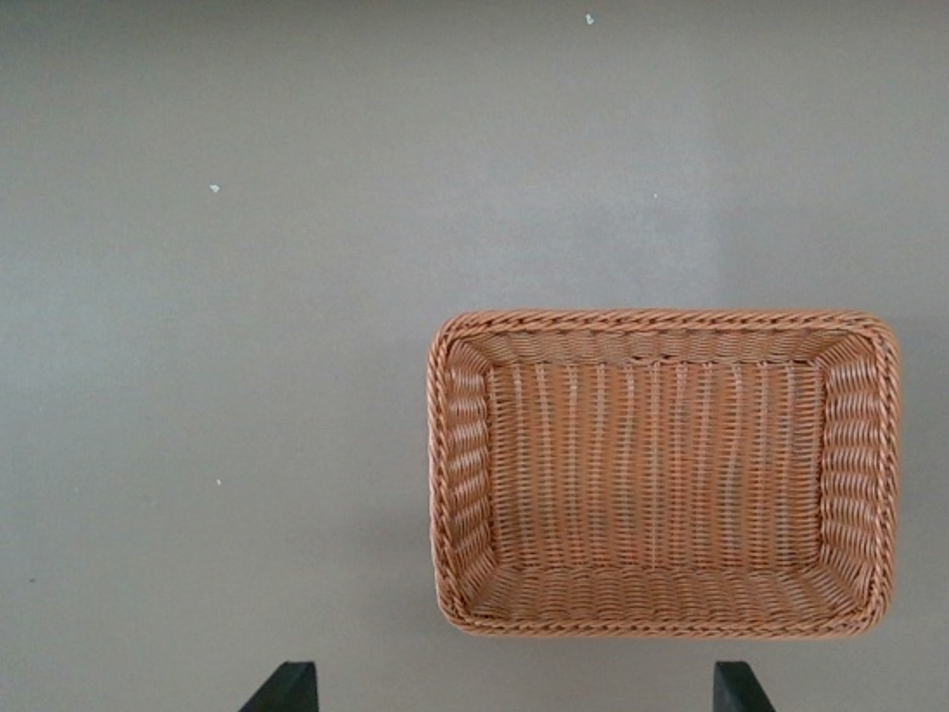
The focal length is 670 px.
* **distance, fingertips to the brown basket near column 652, row 472:** 39 cm
